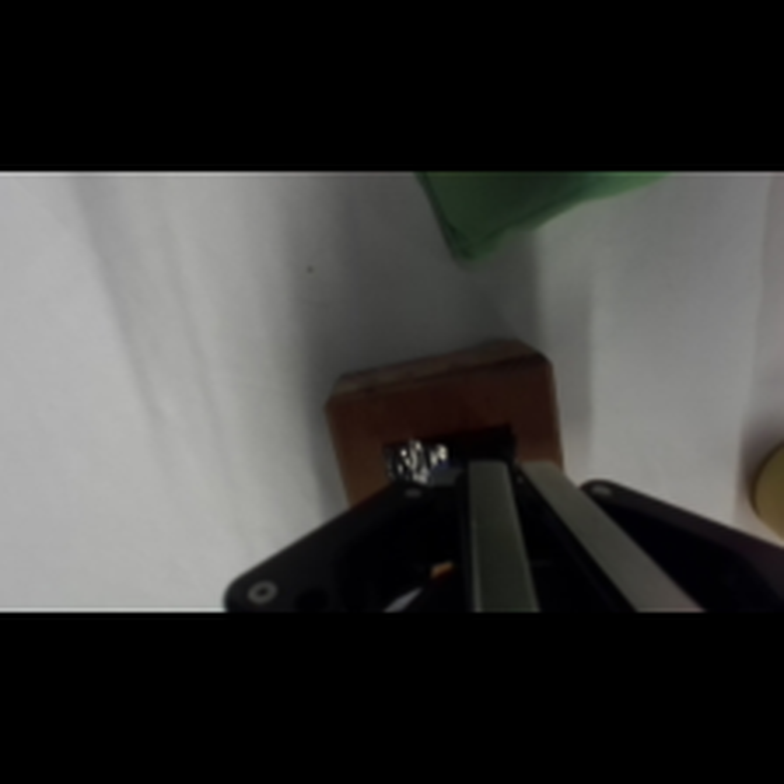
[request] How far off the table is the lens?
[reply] The camera is at 0.195 metres.
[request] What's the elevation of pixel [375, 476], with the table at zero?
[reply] Its height is 0.040 metres.
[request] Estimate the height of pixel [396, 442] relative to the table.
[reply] Its height is 0.041 metres.
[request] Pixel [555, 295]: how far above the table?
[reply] It's 0.000 metres up.
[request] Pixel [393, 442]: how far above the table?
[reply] Its height is 0.041 metres.
